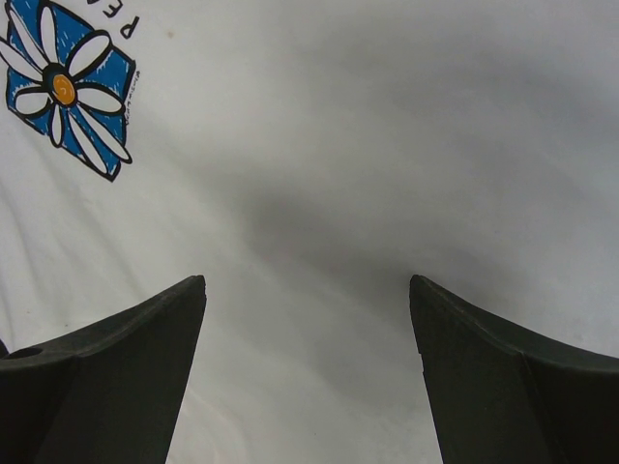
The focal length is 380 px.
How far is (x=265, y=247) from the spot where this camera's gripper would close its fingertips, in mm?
35

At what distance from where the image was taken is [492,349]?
0.264 feet

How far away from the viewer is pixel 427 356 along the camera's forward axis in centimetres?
12.4

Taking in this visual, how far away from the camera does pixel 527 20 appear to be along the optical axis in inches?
4.33

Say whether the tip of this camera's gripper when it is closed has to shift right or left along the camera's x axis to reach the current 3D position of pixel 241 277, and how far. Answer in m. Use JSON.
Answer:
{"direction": "left", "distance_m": 0.032}

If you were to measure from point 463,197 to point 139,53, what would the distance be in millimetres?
148

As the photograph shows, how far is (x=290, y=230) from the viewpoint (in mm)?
167

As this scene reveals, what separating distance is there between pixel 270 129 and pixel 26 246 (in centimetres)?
20.1

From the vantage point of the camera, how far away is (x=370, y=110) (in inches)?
5.36

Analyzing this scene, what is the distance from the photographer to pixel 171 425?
114mm

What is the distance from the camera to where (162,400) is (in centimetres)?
10.6

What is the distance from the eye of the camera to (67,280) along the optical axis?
0.797 ft

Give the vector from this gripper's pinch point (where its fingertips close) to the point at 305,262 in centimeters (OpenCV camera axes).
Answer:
(-0.1, -0.8, 2.0)

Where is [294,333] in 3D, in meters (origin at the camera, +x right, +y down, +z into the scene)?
(-0.008, 0.048, 0.186)

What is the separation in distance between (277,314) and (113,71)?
5.40 inches

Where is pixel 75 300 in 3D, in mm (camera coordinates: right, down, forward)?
(-153, 42, 246)

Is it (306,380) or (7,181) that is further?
(7,181)

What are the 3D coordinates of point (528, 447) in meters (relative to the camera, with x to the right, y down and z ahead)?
(0.040, 0.039, 0.069)

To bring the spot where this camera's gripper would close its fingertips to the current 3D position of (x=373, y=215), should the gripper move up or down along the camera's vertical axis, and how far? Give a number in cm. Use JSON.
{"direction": "up", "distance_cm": 2.7}

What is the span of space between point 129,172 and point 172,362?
11.6 cm

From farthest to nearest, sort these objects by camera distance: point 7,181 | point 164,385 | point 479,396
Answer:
point 7,181
point 164,385
point 479,396

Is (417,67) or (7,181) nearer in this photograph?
(417,67)

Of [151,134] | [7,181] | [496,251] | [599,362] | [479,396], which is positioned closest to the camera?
[599,362]

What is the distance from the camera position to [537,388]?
0.212ft

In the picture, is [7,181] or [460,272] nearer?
[460,272]

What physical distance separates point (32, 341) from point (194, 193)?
0.688ft

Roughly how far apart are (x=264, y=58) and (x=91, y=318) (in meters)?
0.20
